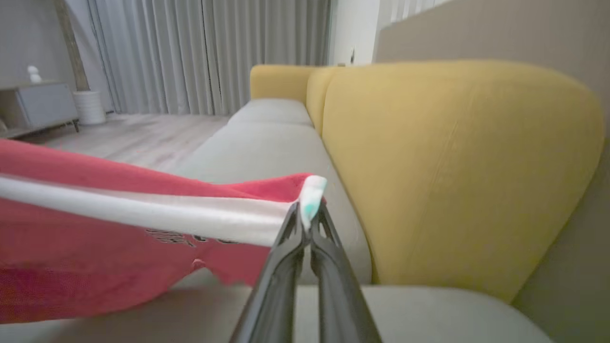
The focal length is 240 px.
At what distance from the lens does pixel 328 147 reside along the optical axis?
1150mm

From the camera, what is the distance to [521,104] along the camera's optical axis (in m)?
0.324

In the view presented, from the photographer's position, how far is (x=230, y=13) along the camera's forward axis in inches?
118.03

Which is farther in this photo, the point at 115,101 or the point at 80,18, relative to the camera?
the point at 115,101

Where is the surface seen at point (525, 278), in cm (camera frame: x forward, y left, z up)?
(44.5, -44.7, -21.5)

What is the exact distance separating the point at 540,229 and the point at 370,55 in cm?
143.5

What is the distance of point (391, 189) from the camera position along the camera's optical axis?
456mm

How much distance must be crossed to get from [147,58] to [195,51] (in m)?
0.622

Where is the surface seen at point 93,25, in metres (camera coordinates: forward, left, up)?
(2.895, 2.590, 1.793)

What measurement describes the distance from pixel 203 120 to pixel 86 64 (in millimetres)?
1486

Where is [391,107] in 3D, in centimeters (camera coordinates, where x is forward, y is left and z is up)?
(50.1, -17.9, 13.3)

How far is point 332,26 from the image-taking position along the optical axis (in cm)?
292.7

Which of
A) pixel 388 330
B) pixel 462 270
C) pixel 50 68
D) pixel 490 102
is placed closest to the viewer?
pixel 388 330

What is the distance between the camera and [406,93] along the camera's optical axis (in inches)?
18.47

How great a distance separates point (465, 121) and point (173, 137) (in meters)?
2.480

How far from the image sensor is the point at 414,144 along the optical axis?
399 mm

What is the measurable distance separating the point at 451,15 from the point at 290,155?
2.326ft

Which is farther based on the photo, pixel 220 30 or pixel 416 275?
pixel 220 30

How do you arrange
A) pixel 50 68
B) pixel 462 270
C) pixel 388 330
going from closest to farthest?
pixel 388 330 < pixel 462 270 < pixel 50 68

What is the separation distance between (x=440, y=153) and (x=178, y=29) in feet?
11.876

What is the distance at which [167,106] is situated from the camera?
333.3 centimetres

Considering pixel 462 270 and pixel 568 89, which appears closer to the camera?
pixel 568 89

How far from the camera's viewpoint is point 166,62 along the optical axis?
3.127 meters
